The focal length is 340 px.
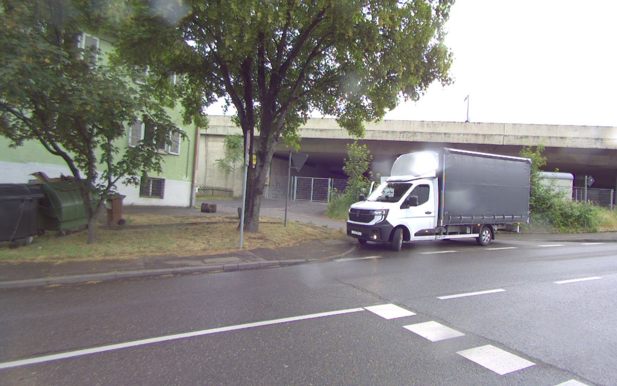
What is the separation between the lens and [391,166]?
1244 centimetres

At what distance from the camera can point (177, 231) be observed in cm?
1066

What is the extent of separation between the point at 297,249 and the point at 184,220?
14.9 feet

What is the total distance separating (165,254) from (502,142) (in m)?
29.5

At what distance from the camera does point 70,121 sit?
28.1 feet

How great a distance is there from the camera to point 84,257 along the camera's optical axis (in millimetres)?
7819

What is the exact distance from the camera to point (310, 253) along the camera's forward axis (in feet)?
30.1

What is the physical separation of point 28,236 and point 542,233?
1928cm

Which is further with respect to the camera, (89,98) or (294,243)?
(294,243)

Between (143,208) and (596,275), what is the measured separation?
15061 millimetres

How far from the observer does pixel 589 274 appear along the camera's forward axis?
701 centimetres

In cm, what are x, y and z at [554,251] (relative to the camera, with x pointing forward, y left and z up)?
(1058, -779, -177)

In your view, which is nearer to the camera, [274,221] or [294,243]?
[294,243]

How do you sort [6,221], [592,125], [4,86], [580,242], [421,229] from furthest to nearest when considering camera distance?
1. [592,125]
2. [580,242]
3. [421,229]
4. [6,221]
5. [4,86]

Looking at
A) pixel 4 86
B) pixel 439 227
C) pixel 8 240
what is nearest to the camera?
pixel 4 86

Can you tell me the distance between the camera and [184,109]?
585 inches

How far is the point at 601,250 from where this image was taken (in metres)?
10.9

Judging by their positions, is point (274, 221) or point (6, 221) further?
point (274, 221)

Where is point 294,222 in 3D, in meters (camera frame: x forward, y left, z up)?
(13.64, 0.57, -1.14)

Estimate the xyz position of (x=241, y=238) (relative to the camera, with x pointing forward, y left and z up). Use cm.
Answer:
(1026, 198, -131)

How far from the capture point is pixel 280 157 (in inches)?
1497

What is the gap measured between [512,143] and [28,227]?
32.3 metres

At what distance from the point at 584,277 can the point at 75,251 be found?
1100 centimetres
